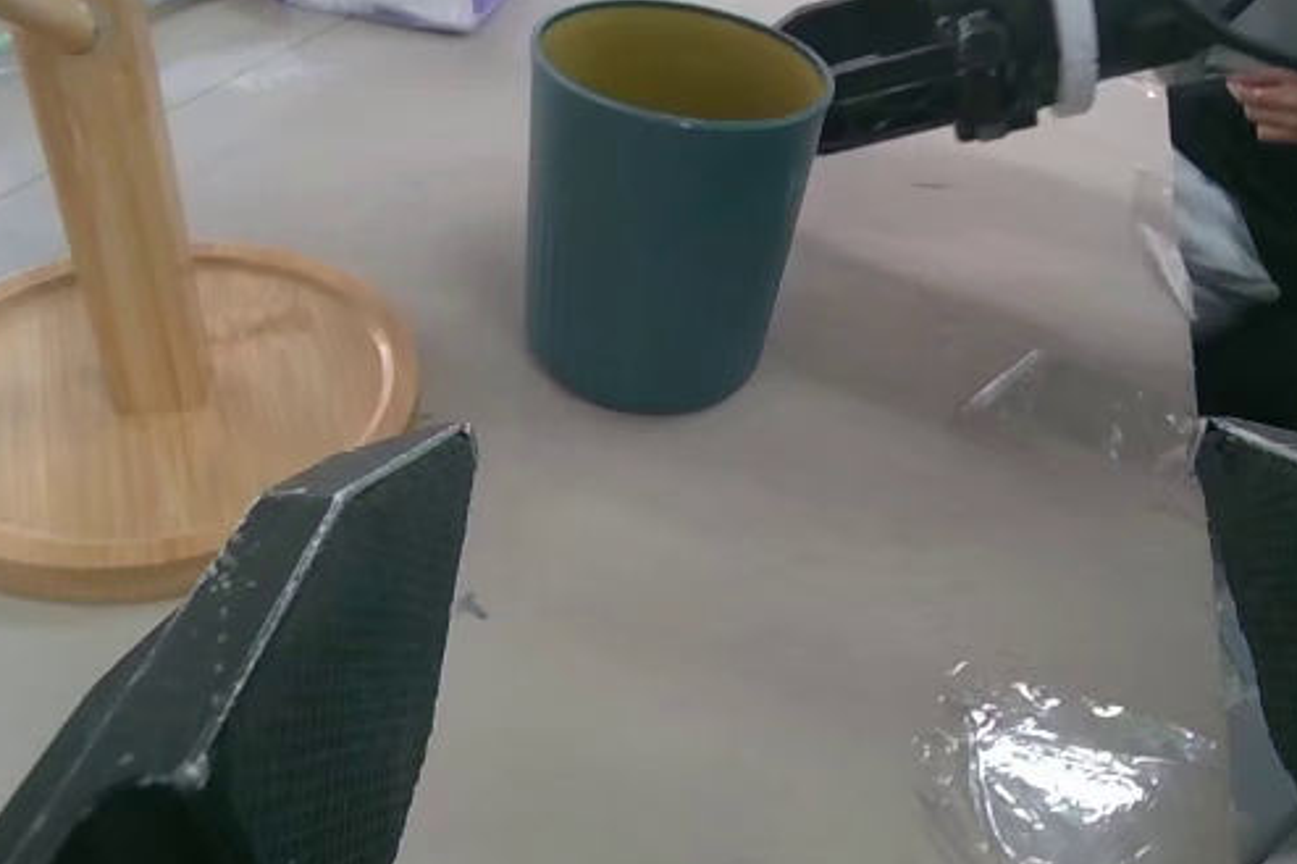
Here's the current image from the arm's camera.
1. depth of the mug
Approx. 0.250 meters
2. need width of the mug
Approx. 0.069 meters
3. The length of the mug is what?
Approx. 0.113 meters
